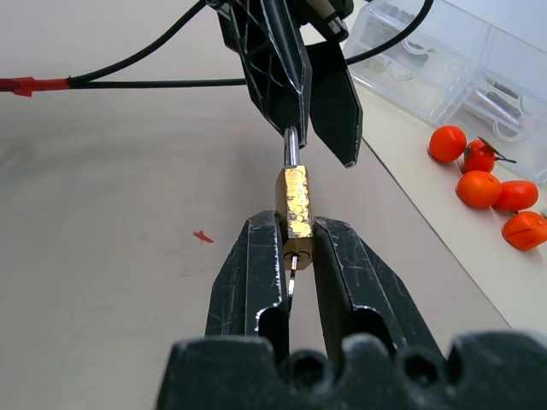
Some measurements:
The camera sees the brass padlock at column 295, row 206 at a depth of 0.095 meters.
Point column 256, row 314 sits 0.059 meters from the camera.
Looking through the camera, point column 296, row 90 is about 0.130 meters away.
